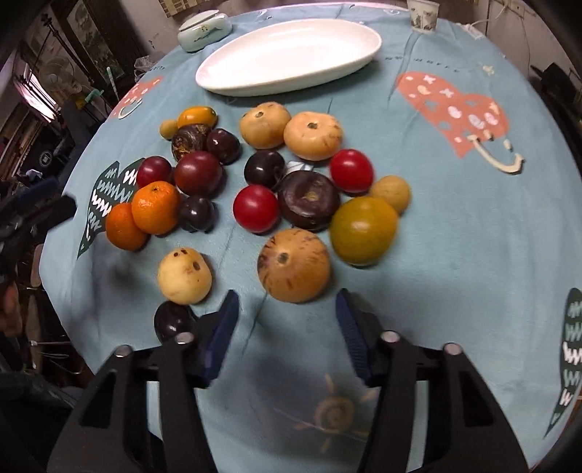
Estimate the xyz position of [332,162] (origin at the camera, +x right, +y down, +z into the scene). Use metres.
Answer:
(0.030, -0.051, 0.144)

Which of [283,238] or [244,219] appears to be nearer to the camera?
[283,238]

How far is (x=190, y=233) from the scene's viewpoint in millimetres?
170

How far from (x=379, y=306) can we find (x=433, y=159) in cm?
12.9

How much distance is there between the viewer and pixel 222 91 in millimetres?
196

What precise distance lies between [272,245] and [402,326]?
93mm

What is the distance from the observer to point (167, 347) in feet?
0.216

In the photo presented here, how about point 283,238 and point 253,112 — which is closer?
point 283,238

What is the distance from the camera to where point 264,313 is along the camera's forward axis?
13.7 cm

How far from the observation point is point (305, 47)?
0.798 feet

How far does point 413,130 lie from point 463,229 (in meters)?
0.099

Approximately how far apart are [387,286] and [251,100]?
0.750 ft

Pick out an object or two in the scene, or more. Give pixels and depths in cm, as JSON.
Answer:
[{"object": "empty white oval plate", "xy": [287, 55], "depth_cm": 24.2}, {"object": "dark plum", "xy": [173, 320], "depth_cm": 12.8}, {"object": "brown speckled fruit", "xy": [294, 266], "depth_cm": 11.2}, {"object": "pale yellow fruit", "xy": [184, 275], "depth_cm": 12.7}, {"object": "yellow-green fruit", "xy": [363, 230], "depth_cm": 11.2}]

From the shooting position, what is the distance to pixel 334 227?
0.123 metres

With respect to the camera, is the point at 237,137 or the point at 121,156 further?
the point at 121,156

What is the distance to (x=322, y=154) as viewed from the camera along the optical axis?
0.154 meters

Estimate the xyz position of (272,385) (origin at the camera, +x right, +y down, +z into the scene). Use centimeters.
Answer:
(-1.0, 9.2, 11.8)

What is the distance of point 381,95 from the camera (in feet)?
0.598
